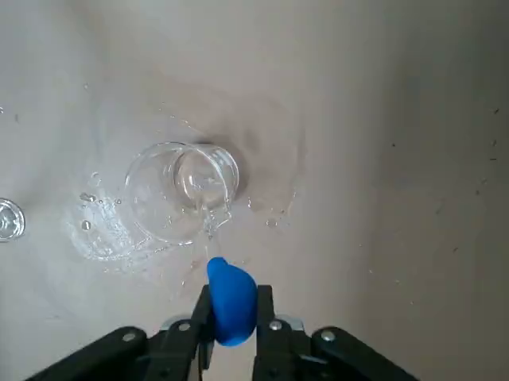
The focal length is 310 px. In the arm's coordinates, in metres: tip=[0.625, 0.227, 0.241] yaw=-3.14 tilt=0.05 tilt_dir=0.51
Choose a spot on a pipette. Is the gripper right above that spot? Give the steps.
Pipette: pixel (231, 302)
Where the gripper would land: (238, 299)
Gap right in the picture ≈ 0.000 m
Gap up in the picture ≈ 0.011 m
Picture right, in the arm's axes = (cos(yaw), sin(yaw)) = (cos(-3.14), sin(-3.14)) = (-1.000, -0.002)
Picture up, in the arm's axes = (-sin(yaw), cos(yaw)) = (0.002, -1.000)
Move = gap right × picture right + gap up × picture up = 0.000 × (-1.000, -0.002) + 0.011 × (0.002, -1.000) = (0.000, -0.011) m
Target = tip + move = (0.625, 0.227) + (0.000, -0.011) = (0.625, 0.216) m
Distance to move = √(0.000² + (-0.011)²) = 0.011 m
Lined up (within 0.02 m)? 0.011 < 0.02, so yes
